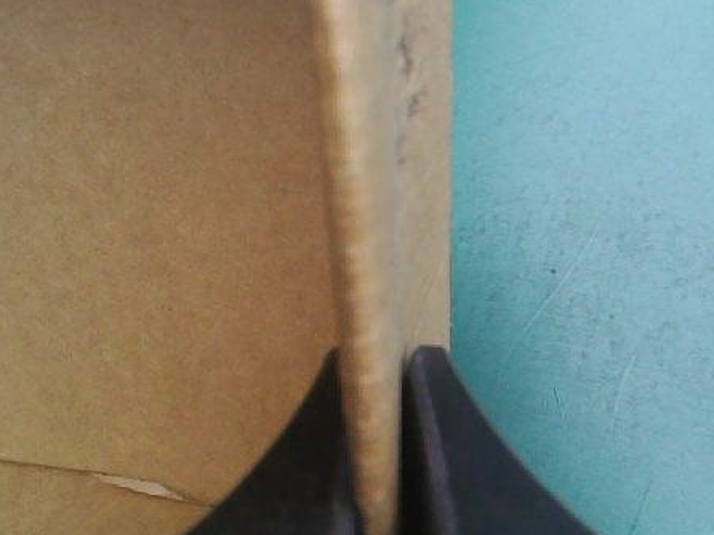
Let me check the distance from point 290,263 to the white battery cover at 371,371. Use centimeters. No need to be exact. No white battery cover in view, so I can't say.
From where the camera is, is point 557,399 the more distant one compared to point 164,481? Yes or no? Yes.
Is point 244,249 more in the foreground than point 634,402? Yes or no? Yes.
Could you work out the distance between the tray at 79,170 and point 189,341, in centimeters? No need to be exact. 5 centimetres or so.
